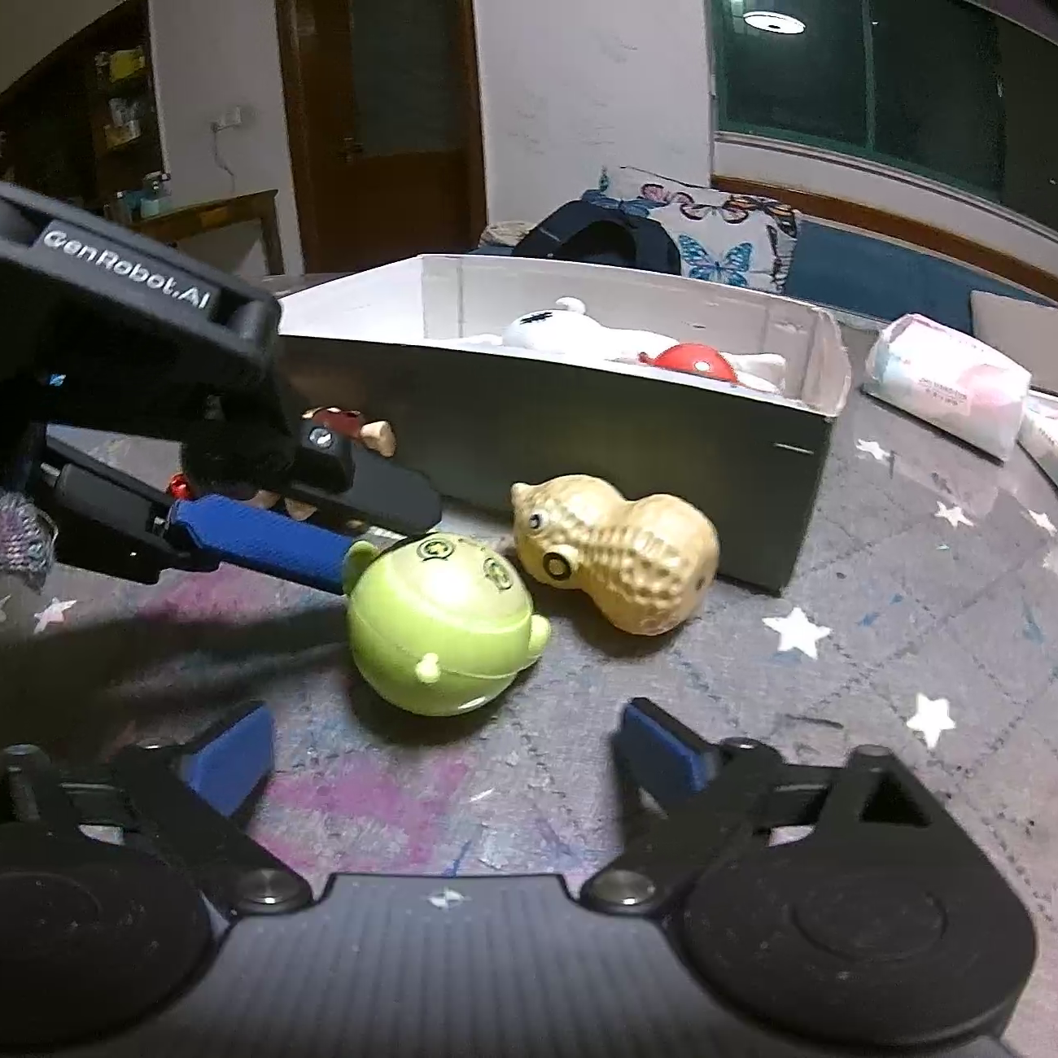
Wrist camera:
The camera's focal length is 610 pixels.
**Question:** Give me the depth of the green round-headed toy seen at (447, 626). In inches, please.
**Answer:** about 5.5 in

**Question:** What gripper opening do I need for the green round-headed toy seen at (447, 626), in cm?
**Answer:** about 4.7 cm

